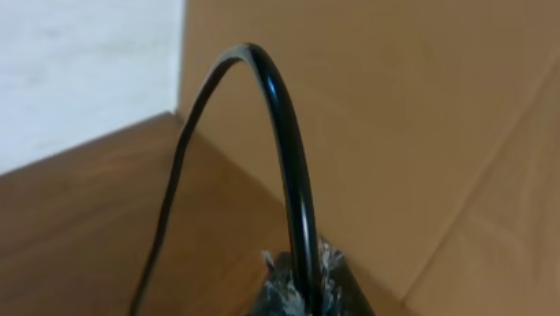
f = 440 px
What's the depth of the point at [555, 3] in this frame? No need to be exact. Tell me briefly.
Somewhere near 27 centimetres.
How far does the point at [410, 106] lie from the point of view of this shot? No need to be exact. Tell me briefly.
38 centimetres.
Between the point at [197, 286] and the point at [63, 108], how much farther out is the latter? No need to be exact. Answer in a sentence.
My estimate is 8 centimetres.
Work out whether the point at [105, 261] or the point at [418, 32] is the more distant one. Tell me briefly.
Looks like the point at [105, 261].
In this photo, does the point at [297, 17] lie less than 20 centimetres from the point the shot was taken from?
no
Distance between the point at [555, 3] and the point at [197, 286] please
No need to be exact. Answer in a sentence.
It's about 40 centimetres.
